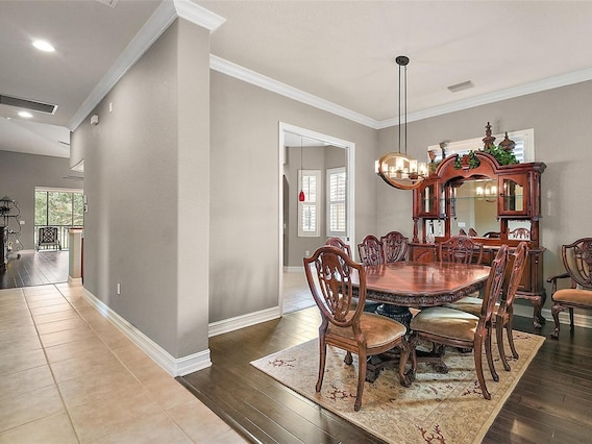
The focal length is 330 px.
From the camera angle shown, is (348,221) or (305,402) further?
(348,221)

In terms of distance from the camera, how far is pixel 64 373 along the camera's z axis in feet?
8.58

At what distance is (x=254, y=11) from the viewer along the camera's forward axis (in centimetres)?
266

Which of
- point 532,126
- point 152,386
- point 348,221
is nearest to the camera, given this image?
point 152,386

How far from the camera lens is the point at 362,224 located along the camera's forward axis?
17.6 feet

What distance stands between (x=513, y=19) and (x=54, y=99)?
5.45 metres

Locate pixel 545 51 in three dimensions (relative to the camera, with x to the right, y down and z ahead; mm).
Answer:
(2511, -1712, 3251)

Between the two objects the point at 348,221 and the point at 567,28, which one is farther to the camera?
the point at 348,221

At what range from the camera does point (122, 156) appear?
357cm

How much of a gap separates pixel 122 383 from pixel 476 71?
464cm

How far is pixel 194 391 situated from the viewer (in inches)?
91.4

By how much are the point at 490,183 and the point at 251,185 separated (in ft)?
10.4

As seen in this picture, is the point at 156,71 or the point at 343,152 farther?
the point at 343,152

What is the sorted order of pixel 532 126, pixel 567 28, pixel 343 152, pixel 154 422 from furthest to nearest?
pixel 343 152
pixel 532 126
pixel 567 28
pixel 154 422

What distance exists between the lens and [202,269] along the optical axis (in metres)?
2.69

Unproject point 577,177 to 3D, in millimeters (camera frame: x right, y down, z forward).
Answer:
(3296, -517, 3773)

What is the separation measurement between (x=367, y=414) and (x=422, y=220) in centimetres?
356

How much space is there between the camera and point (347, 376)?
250 centimetres

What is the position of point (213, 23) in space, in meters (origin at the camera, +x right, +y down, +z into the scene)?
(-0.69, -1.65, 2.72)

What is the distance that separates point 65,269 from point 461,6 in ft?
29.1

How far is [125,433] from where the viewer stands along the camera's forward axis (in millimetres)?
1884

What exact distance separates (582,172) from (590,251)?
926 mm

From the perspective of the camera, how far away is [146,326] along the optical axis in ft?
9.94
